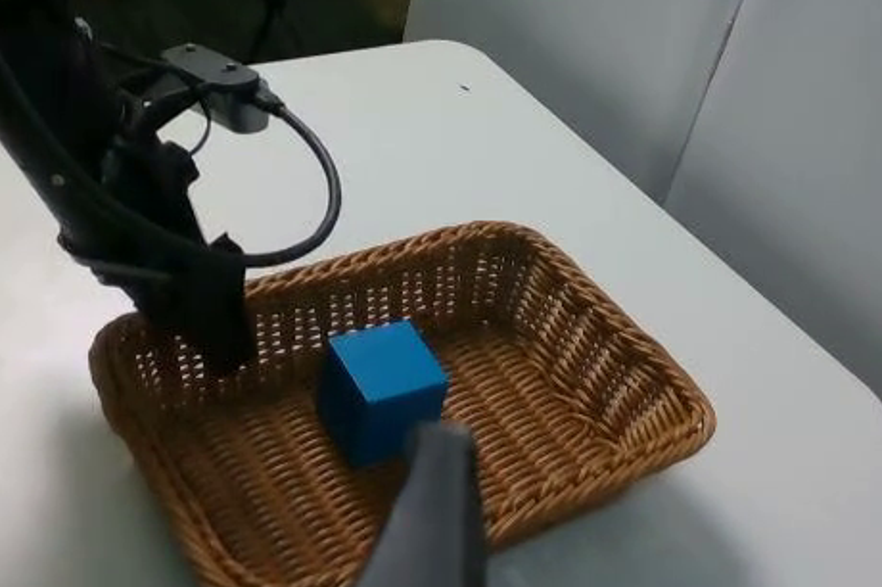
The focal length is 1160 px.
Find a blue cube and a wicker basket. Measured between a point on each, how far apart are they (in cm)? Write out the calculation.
Blue cube: pixel (386, 388), depth ≈ 59.8 cm
Wicker basket: pixel (533, 275), depth ≈ 72.4 cm
Offset across the image ≈ 10.5 cm
Depth offset = 72.4 − 59.8 = 12.6 cm
Total distance = √(offset across the image² + depth offset²) = √(10.5² + 12.6²) = 16.4 cm
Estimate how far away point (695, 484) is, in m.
0.67
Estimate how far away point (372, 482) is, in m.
0.62
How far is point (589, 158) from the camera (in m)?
0.94
